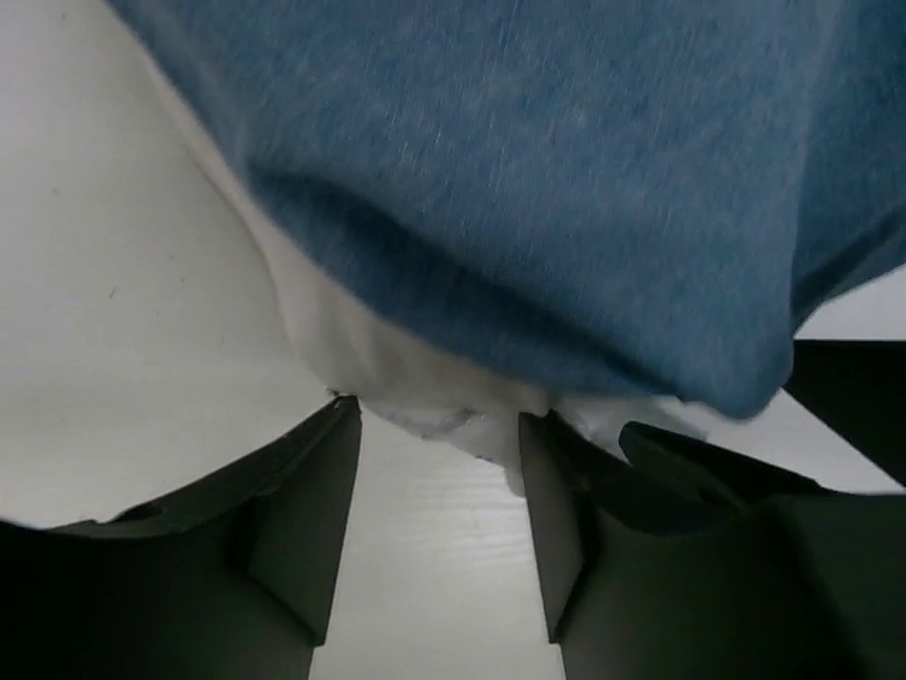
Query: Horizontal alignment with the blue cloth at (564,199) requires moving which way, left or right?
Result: right
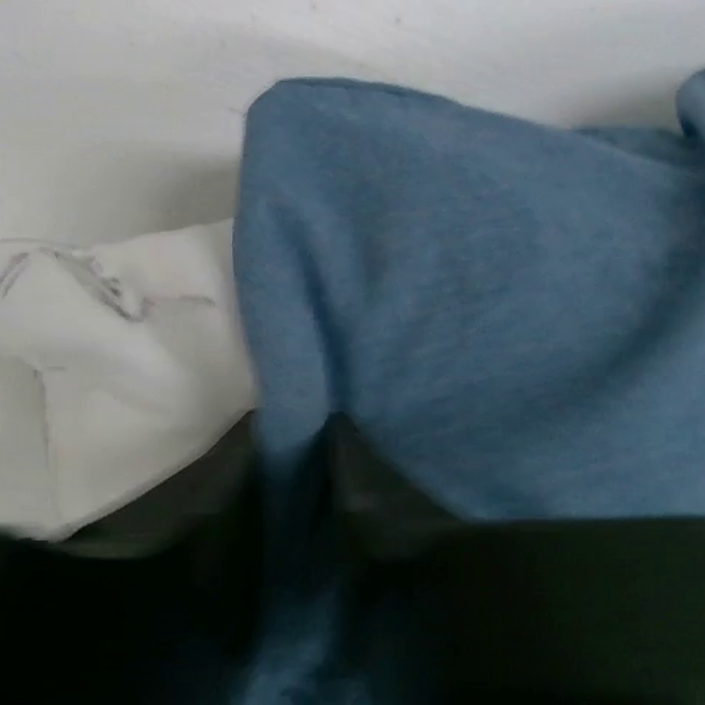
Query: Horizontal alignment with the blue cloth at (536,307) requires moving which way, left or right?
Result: right
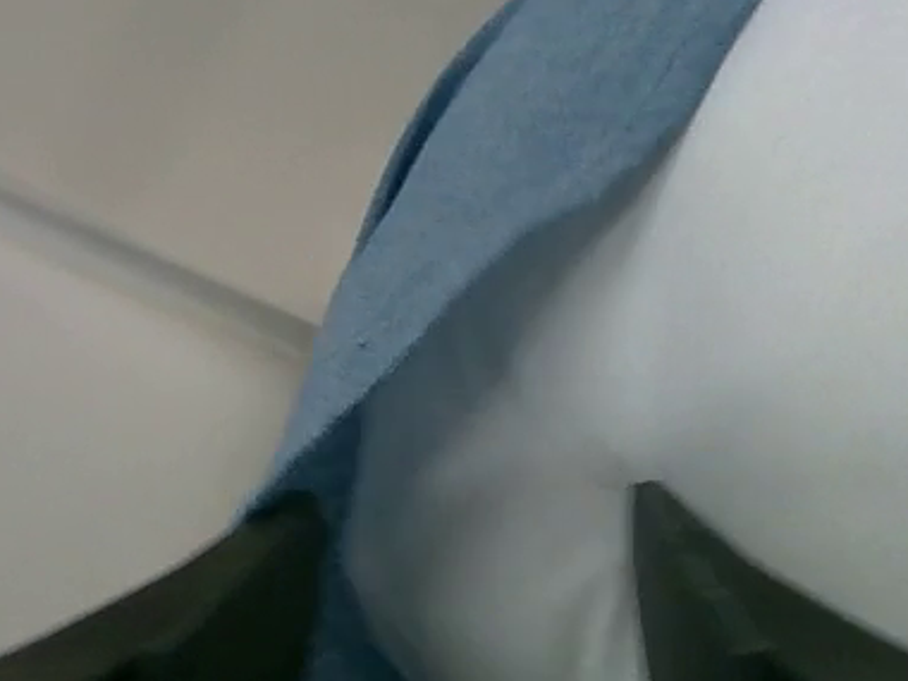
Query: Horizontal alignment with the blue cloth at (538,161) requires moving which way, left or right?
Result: right
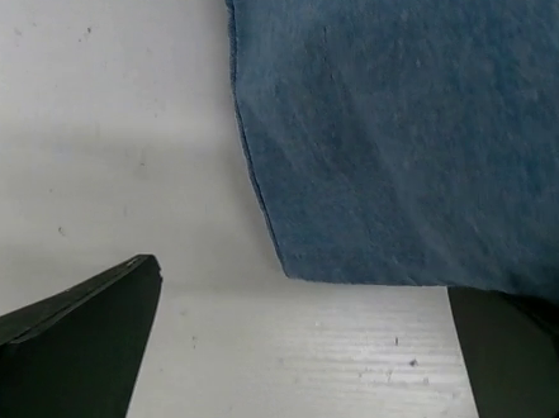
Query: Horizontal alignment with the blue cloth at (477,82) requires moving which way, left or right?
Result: right
